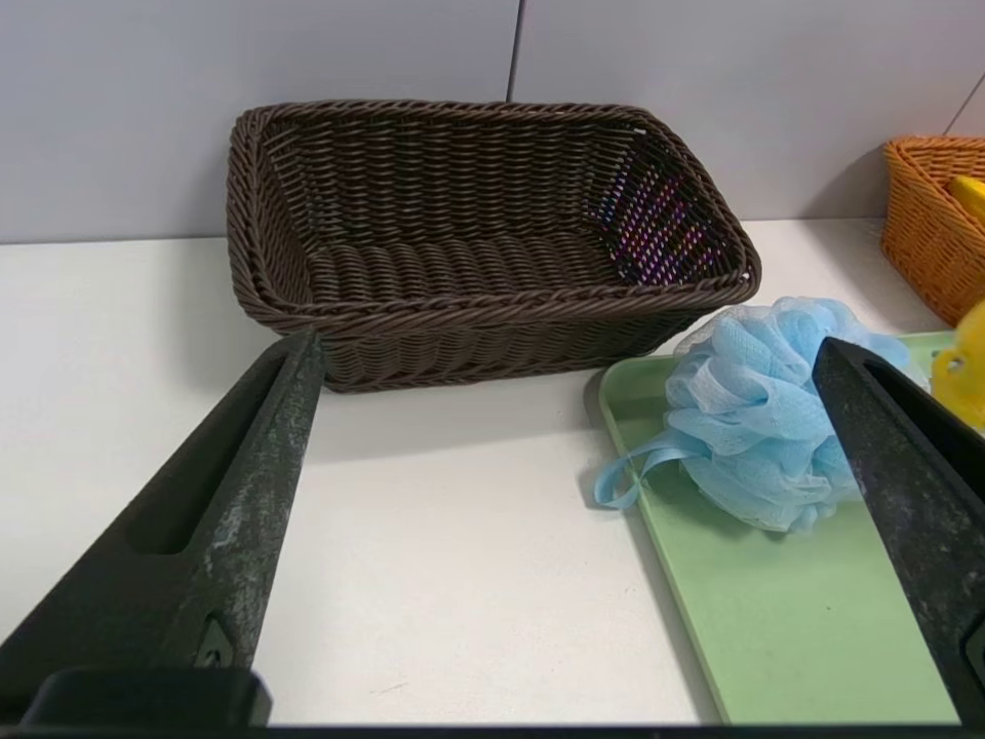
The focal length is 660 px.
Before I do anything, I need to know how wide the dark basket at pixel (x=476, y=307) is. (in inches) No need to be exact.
7 inches
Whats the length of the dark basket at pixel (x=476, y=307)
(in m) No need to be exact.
Looks like 0.29 metres.
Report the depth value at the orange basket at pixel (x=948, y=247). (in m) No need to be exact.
The camera is 0.51 metres from the orange basket at pixel (x=948, y=247).
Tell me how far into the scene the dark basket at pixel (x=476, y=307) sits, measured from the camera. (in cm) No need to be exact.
The dark basket at pixel (x=476, y=307) sits about 33 centimetres away.
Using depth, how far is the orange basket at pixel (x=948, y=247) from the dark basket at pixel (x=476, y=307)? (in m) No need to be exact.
I get 0.40 metres.
